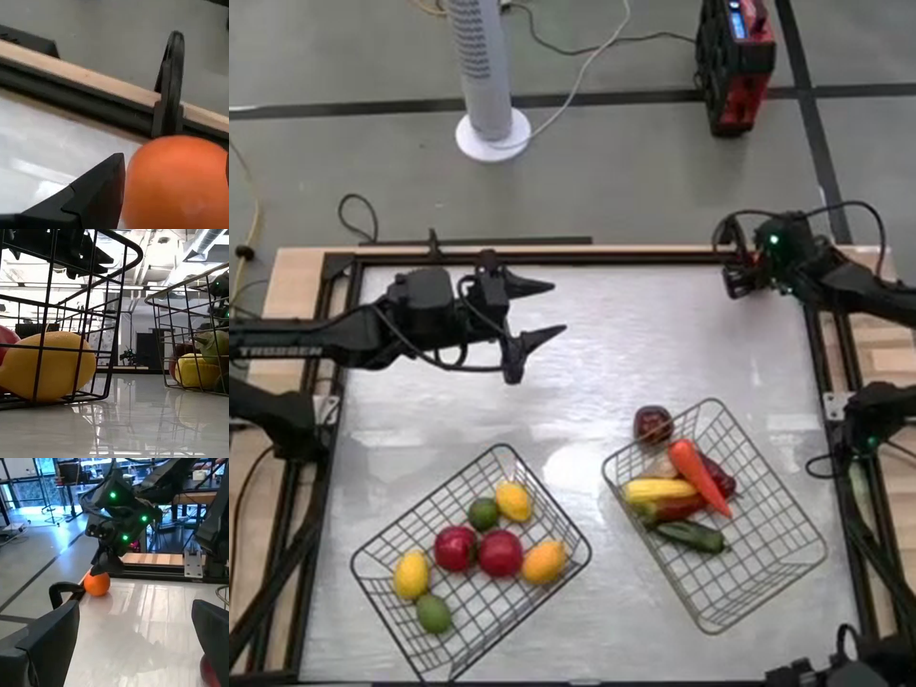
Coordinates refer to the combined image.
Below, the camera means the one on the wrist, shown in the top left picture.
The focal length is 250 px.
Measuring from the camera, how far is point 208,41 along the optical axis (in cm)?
133.9

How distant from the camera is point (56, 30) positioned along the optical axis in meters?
1.381

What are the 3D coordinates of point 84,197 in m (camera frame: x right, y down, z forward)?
(-0.008, 0.022, 0.069)

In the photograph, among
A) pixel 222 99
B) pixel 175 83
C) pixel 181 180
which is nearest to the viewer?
pixel 181 180

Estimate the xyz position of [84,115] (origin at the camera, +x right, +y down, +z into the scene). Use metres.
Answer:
(-0.024, 0.001, 0.211)

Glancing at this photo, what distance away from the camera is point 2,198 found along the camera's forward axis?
0.602 feet

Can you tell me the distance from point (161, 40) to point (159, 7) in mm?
250

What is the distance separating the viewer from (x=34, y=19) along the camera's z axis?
1407 mm

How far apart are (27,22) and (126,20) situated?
1.721 feet

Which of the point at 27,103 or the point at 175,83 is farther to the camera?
the point at 27,103

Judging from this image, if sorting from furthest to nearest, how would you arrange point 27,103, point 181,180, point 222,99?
point 222,99, point 27,103, point 181,180

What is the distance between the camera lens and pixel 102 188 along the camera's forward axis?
0.076 meters

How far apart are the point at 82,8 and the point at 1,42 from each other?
52.39 inches

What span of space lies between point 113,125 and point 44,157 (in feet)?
0.188

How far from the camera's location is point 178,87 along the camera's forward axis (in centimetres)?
18.1

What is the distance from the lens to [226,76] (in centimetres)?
123.9

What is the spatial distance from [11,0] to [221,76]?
120.9 centimetres

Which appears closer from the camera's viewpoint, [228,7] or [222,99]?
[222,99]

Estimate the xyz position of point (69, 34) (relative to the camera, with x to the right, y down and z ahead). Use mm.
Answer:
(-230, -422, 1369)

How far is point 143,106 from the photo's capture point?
20.0cm

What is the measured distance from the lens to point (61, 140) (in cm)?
20.2

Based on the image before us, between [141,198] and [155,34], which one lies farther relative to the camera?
[155,34]
